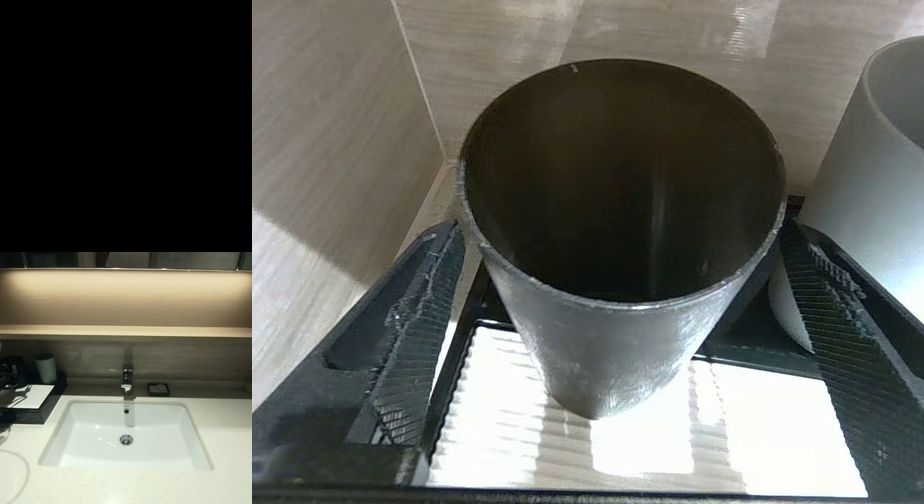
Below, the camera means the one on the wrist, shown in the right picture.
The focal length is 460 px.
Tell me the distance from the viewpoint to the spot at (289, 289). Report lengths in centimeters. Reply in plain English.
From the lens, the spot at (289, 289) is about 17.6 cm away.
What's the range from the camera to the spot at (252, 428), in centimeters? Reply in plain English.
The spot at (252, 428) has a depth from the camera of 5.1 cm.
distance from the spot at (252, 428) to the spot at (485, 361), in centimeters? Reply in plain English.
The spot at (252, 428) and the spot at (485, 361) sit about 14.6 cm from each other.
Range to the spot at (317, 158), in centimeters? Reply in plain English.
Along the camera's viewing axis, the spot at (317, 158) is 18.1 cm out.
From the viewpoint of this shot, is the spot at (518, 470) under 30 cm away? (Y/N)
Y
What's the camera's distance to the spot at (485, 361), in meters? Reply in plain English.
The spot at (485, 361) appears at a camera distance of 0.195 m.
